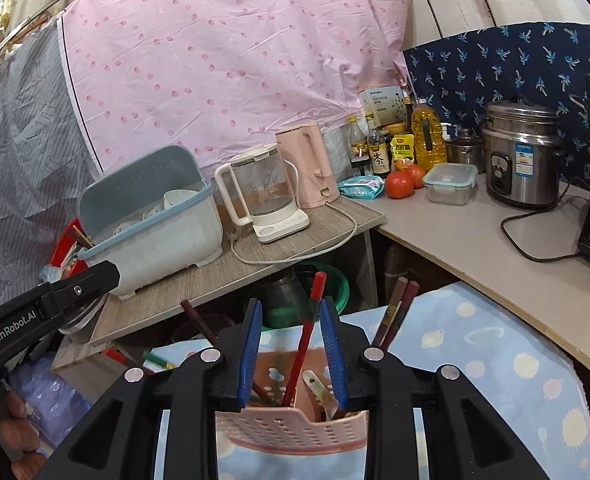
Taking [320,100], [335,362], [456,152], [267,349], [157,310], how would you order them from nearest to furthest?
1. [335,362]
2. [267,349]
3. [157,310]
4. [456,152]
5. [320,100]

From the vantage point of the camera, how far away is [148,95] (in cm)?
61.1

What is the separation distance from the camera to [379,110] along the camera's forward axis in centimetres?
91.4

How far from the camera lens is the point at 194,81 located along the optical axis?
65.1 centimetres

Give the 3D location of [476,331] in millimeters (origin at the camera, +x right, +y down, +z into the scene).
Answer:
(282, 139, 306)

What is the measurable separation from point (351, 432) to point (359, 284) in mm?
619

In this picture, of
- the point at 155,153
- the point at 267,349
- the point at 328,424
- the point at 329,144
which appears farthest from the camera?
the point at 329,144

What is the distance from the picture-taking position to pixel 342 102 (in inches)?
35.18

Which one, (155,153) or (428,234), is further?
(155,153)

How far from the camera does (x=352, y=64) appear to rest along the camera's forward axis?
2.717 feet

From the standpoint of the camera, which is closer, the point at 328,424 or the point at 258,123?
the point at 328,424

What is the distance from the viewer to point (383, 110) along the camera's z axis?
91.9cm

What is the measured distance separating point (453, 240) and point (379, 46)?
0.846m

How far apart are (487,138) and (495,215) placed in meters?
0.201

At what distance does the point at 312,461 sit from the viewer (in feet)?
0.721

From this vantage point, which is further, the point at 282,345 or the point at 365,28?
the point at 365,28

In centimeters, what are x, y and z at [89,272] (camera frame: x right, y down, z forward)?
(-12.1, 1.9, 11.4)

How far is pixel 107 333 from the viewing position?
45.7 centimetres

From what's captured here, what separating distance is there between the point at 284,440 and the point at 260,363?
0.318 feet

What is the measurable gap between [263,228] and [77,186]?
68.0 cm

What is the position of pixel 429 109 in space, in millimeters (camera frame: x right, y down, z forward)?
(423, -409, 652)

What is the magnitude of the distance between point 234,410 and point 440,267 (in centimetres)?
48.6

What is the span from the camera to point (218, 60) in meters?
0.648
